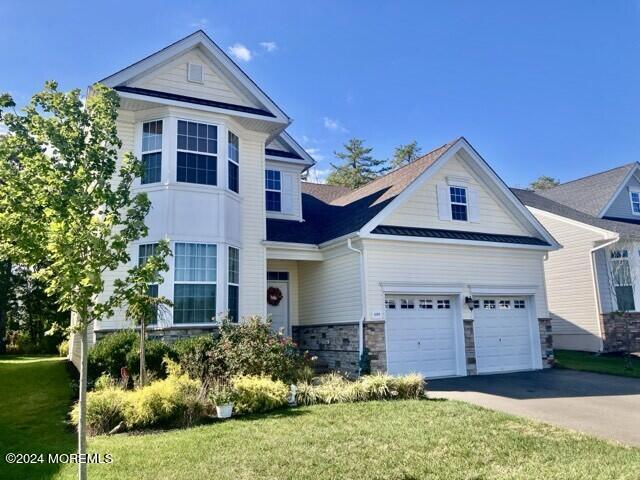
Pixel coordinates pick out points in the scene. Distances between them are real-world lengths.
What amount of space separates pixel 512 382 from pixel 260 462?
29.8 feet

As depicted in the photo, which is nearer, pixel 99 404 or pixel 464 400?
pixel 99 404

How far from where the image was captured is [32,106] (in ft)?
18.3

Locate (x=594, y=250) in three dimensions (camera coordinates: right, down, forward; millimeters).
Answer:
(10883, 416, 18875)

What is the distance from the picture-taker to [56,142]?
5.29 metres

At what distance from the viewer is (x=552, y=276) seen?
68.5ft

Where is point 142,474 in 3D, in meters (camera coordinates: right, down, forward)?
(-2.14, 2.82, 5.73)

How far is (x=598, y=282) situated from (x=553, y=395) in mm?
10143

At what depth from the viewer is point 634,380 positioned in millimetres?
12977

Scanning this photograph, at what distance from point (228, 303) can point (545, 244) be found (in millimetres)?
10896

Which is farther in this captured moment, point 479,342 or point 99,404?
point 479,342

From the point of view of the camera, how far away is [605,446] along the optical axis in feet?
22.5

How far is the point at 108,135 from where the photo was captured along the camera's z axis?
5754 mm

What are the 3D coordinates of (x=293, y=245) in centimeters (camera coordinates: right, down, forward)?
(-81, 17, 1462)

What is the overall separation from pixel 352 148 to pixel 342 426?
1651 inches

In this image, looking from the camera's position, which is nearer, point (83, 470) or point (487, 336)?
point (83, 470)

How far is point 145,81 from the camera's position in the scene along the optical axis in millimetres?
13078

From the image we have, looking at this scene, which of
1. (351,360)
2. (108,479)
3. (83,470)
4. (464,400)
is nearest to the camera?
(83,470)

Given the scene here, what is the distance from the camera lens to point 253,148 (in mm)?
14625

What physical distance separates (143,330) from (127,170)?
4.85 m

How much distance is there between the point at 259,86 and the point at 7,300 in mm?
17595

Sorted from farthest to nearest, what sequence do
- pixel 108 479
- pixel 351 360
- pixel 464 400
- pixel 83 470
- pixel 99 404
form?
pixel 351 360
pixel 464 400
pixel 99 404
pixel 108 479
pixel 83 470

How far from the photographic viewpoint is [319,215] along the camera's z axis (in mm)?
17828
